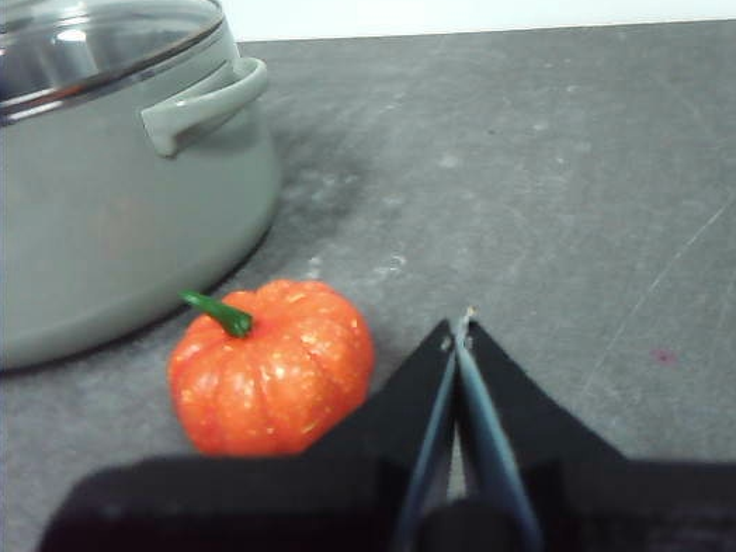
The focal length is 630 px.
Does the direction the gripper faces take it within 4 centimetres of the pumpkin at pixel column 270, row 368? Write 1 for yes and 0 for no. 0
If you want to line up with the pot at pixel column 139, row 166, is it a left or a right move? left
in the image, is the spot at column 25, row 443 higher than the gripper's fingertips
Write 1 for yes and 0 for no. 0
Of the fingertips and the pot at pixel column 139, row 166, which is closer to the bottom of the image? the fingertips
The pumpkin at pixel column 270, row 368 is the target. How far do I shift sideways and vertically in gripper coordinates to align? left: 7.1 centimetres, down: 7.0 centimetres
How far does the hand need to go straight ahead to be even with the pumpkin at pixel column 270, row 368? about 8.8 centimetres
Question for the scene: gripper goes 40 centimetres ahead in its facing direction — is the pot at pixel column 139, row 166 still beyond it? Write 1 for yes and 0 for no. 0
